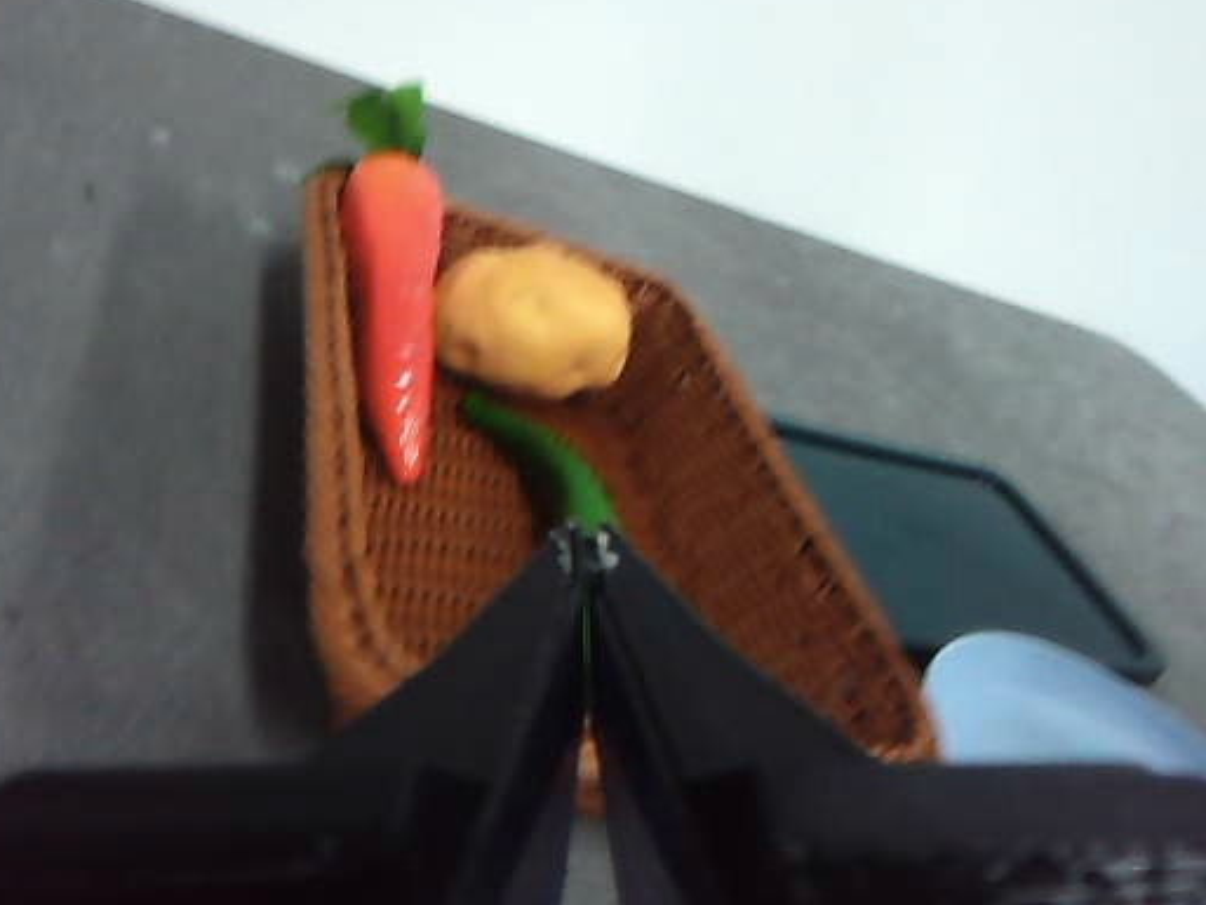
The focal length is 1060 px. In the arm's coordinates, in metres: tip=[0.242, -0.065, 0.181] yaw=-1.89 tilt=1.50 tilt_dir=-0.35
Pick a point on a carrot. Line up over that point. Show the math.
Carrot: pixel (393, 196)
Spot straight below the gripper: below the picture
Error right in the picture: about -0.049 m
Error up in the picture: about 0.302 m
Picture right, in the arm's axes = (cos(yaw), sin(yaw)) = (cos(-1.89), sin(-1.89)) = (-0.314, -0.949)
Picture up, in the arm's axes = (-sin(yaw), cos(yaw)) = (0.949, -0.314)
Move = error right * picture right + error up * picture up = -0.049 * (-0.314, -0.949) + 0.302 * (0.949, -0.314) = (0.302, -0.048) m
Target = tip + move = (0.242, -0.065) + (0.302, -0.048) = (0.544, -0.113) m
Distance to move = sqrt(0.302^2 + (-0.048)^2) = 0.306 m
Lined up before the move (within 0.02 m)? 0.306 >= 0.02, so no
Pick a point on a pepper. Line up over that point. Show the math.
Pepper: pixel (551, 461)
Spot straight below the gripper: below the picture
Error right in the picture: about 0.044 m
Error up in the picture: about 0.236 m
Picture right, in the arm's axes = (cos(yaw), sin(yaw)) = (cos(-1.89), sin(-1.89)) = (-0.314, -0.949)
Picture up, in the arm's axes = (-sin(yaw), cos(yaw)) = (0.949, -0.314)
Move = error right * picture right + error up * picture up = 0.044 * (-0.314, -0.949) + 0.236 * (0.949, -0.314) = (0.210, -0.116) m
Target = tip + move = (0.242, -0.065) + (0.210, -0.116) = (0.452, -0.181) m
Distance to move = sqrt(0.210^2 + (-0.116)^2) = 0.240 m
Lined up before the move (within 0.02 m)? 0.240 >= 0.02, so no
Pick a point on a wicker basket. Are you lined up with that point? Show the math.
Wicker basket: pixel (405, 560)
Spot straight below the gripper: below the picture
Error right in the picture: about 0.003 m
Error up in the picture: about 0.178 m
Picture right, in the arm's axes = (cos(yaw), sin(yaw)) = (cos(-1.89), sin(-1.89)) = (-0.314, -0.949)
Picture up, in the arm's axes = (-sin(yaw), cos(yaw)) = (0.949, -0.314)
Move = error right * picture right + error up * picture up = 0.003 * (-0.314, -0.949) + 0.178 * (0.949, -0.314) = (0.168, -0.059) m
Target = tip + move = (0.242, -0.065) + (0.168, -0.059) = (0.410, -0.124) m
Distance to move = sqrt(0.168^2 + (-0.059)^2) = 0.178 m
Lined up (within 0.02 m)? 0.178 >= 0.02, so no
